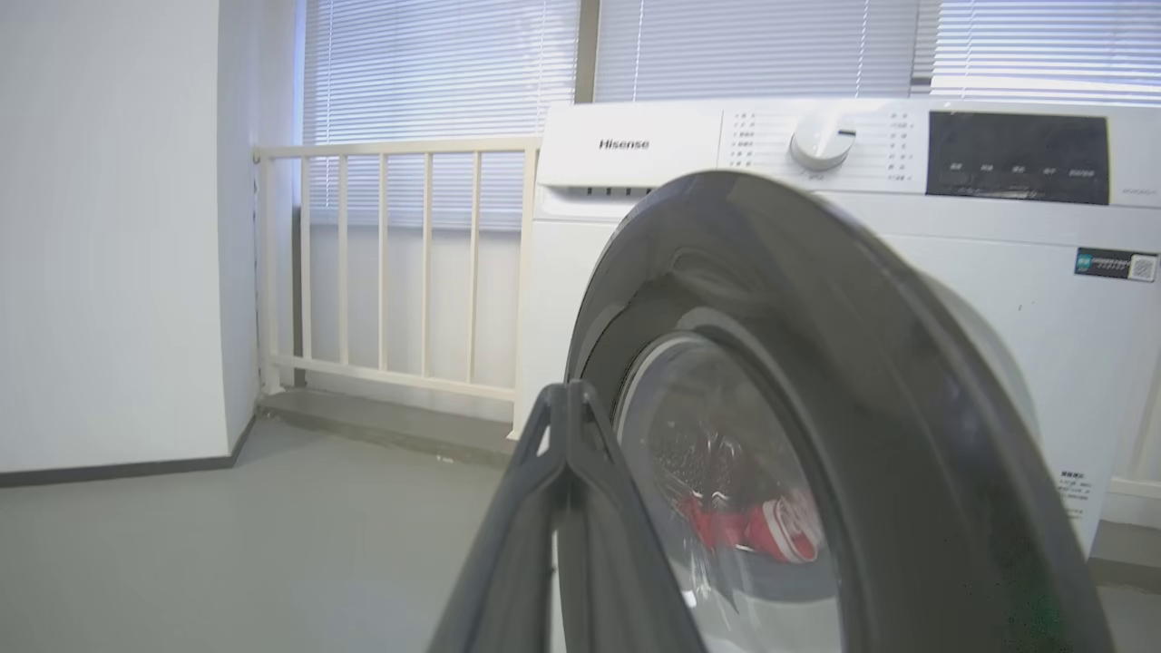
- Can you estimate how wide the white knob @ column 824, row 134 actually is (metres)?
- The white knob @ column 824, row 134 is roughly 0.055 metres across.
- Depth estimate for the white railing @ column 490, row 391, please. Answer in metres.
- Measured from the camera, the white railing @ column 490, row 391 is 1.346 metres away.
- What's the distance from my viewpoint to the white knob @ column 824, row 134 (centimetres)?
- The white knob @ column 824, row 134 appears at a camera distance of 40.5 centimetres.
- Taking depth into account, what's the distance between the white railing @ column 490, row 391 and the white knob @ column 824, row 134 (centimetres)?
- The distance from the white railing @ column 490, row 391 to the white knob @ column 824, row 134 is 113.4 centimetres.
